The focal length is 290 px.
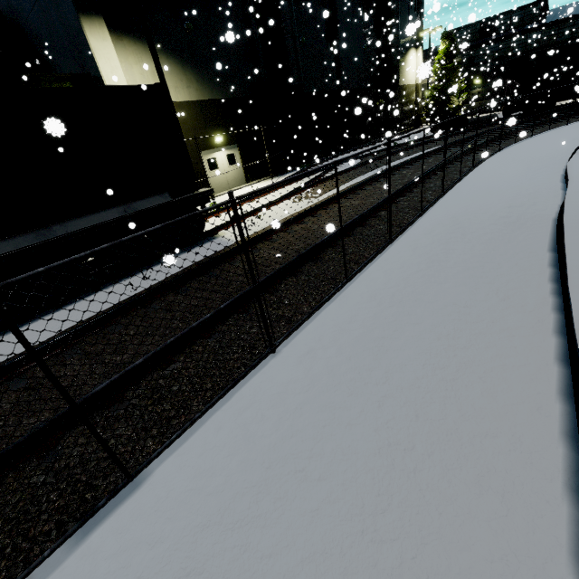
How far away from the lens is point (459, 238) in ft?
20.8

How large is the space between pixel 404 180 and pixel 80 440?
1234 centimetres

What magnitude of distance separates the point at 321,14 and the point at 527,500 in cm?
3053

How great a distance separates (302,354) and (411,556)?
7.18ft

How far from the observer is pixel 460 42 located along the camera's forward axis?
38.5 meters

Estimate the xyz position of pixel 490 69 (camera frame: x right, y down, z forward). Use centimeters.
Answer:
(2484, -2718, 3572)

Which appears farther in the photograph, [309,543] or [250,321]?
[250,321]

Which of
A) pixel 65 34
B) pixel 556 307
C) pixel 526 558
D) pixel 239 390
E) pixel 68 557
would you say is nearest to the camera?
pixel 526 558

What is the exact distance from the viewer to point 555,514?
2268 millimetres

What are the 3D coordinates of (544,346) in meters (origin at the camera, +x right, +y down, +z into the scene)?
(3.26, 0.74, 3.71)

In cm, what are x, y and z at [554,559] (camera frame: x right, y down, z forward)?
(188, 191, 205)

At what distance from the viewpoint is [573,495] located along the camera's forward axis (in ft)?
7.69

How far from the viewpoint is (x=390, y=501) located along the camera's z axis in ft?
8.23

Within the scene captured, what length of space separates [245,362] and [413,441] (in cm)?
217

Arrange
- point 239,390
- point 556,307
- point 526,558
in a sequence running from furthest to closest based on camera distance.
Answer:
point 556,307, point 239,390, point 526,558

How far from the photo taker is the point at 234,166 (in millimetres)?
18906

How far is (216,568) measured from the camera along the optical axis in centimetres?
213

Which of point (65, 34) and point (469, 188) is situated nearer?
point (469, 188)

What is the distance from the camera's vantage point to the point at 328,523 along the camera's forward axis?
7.72 ft

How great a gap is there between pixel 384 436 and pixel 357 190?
400 inches

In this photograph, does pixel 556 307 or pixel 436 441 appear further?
pixel 556 307

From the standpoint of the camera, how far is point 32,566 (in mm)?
2225

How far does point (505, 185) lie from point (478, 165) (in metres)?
3.82
